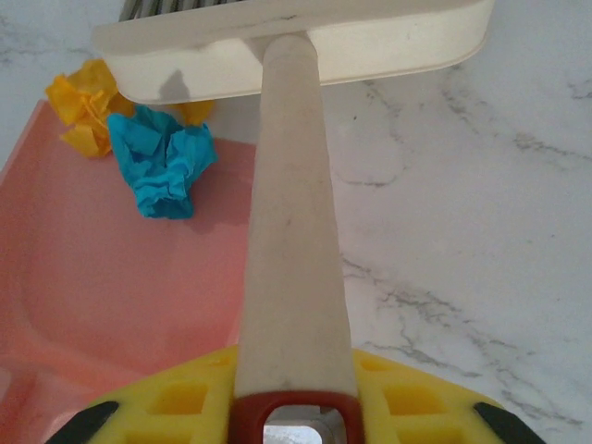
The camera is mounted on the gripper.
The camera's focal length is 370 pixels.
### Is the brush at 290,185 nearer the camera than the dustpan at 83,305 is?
Yep

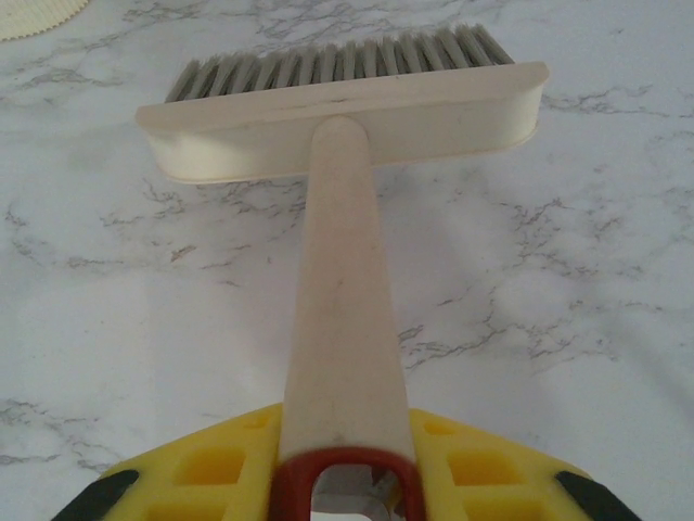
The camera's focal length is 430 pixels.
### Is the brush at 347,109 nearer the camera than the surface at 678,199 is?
Yep

